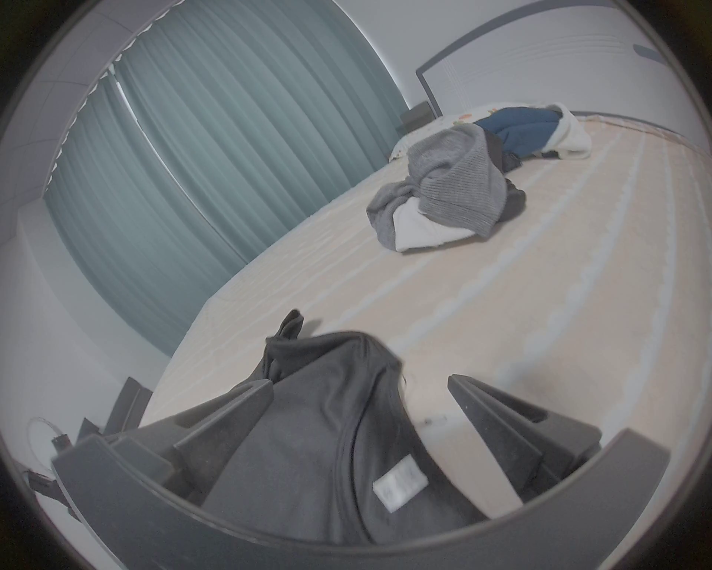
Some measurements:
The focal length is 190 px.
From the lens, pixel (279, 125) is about 978 millimeters away.
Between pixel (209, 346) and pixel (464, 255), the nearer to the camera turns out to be pixel (464, 255).
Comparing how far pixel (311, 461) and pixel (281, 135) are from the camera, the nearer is pixel (311, 461).
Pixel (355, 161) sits 1222 millimeters from the camera.
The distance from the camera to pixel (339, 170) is 1224 millimeters.
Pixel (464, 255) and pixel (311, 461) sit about 243 millimeters from each other.
